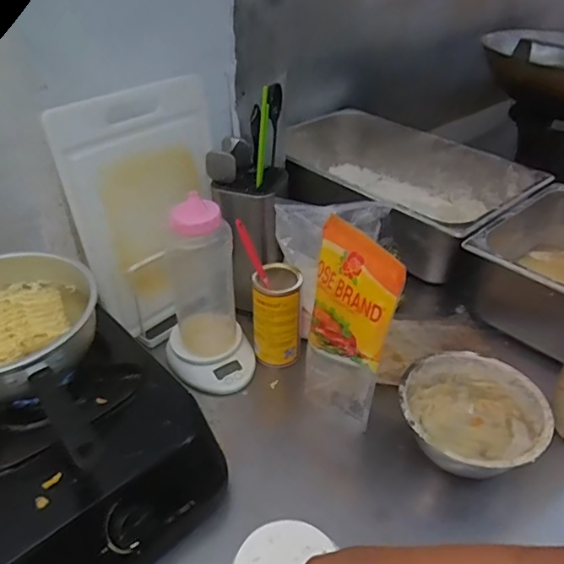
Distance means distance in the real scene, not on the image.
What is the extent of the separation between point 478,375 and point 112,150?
56.5cm

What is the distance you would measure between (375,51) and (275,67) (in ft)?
1.853

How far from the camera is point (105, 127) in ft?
2.143

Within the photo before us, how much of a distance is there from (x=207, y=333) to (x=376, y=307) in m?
0.289

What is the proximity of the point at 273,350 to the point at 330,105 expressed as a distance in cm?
82.3

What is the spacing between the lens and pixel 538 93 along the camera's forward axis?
1049 millimetres

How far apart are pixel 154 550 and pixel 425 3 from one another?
1.167 meters

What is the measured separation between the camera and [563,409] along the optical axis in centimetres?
63.7

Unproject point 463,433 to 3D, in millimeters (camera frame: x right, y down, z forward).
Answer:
(236, 197, 661)

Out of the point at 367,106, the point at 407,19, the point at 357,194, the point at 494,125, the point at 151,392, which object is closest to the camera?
the point at 151,392

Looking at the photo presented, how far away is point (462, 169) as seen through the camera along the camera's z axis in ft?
3.428

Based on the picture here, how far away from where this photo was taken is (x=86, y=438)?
1.365ft

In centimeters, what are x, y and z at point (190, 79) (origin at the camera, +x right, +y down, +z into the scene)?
(-12.9, -28.6, 71.9)

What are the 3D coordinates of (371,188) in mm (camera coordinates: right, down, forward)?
(216, -226, 1234)

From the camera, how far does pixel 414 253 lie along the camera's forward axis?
883 mm

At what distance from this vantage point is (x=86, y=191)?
0.655m

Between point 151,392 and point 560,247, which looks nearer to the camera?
point 151,392

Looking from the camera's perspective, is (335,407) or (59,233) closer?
(335,407)

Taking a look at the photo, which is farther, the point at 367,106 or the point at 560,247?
the point at 367,106

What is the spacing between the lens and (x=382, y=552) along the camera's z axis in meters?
0.307

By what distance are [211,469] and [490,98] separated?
1172mm

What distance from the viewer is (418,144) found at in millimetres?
1104

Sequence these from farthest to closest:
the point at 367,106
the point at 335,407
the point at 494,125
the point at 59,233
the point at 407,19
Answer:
1. the point at 367,106
2. the point at 494,125
3. the point at 407,19
4. the point at 59,233
5. the point at 335,407
